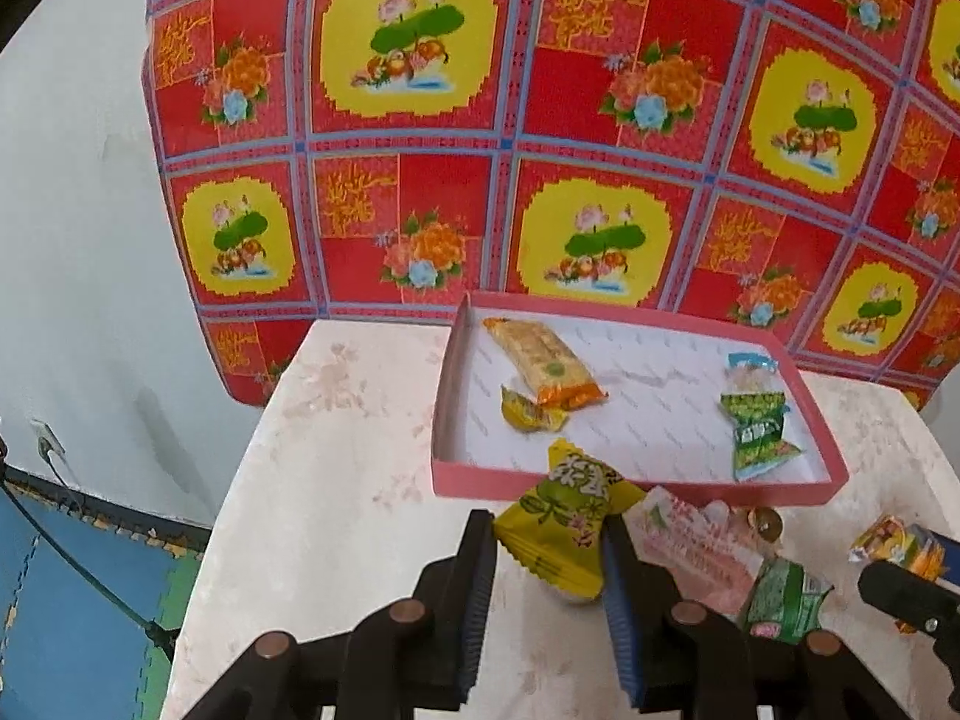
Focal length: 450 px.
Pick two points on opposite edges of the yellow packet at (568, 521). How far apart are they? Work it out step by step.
Physical size: about 3.5 cm
Opposite edges: (536, 574), (604, 464)
Size in the image = sqrt((604 - 536)^2 + (574 - 464)^2) = 129 px
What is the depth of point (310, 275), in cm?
32.7
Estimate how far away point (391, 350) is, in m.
0.335
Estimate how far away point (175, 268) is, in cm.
30.7
